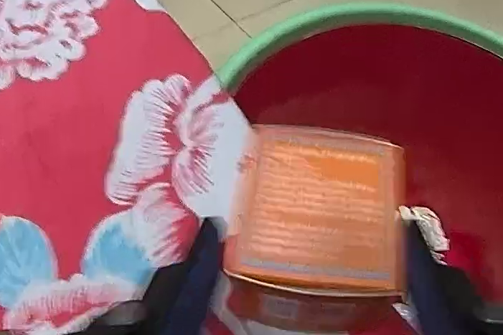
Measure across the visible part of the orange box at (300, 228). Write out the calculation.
Physical size: about 4.5 cm
Endpoints: (233, 224), (400, 235)
Size in pixels = sqrt((400 - 233)^2 + (235 - 224)^2) = 167 px
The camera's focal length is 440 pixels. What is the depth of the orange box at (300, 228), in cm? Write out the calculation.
Depth = focal length * physical size / size in pixels = 440 * 4.5 / 167 = 11.9 cm
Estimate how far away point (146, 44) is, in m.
0.213
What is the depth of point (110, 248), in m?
0.144
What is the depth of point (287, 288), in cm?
10.5
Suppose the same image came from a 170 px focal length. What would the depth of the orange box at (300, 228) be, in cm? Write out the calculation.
Depth = focal length * physical size / size in pixels = 170 * 4.5 / 167 = 4.6 cm
